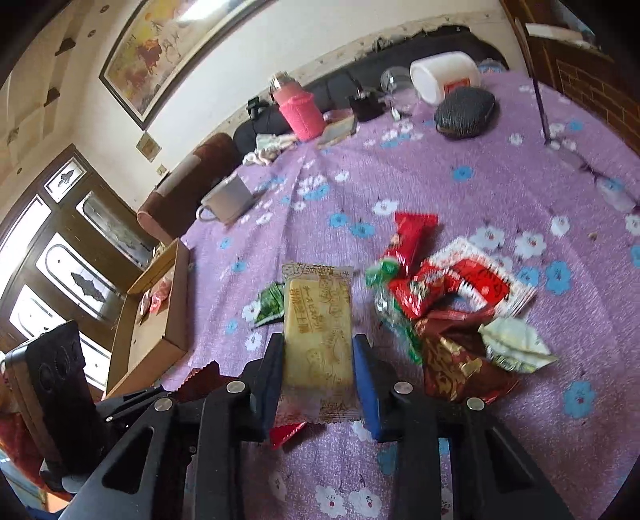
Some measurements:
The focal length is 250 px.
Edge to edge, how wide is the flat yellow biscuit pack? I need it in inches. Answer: 1.3
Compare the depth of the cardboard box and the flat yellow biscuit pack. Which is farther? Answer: cardboard box
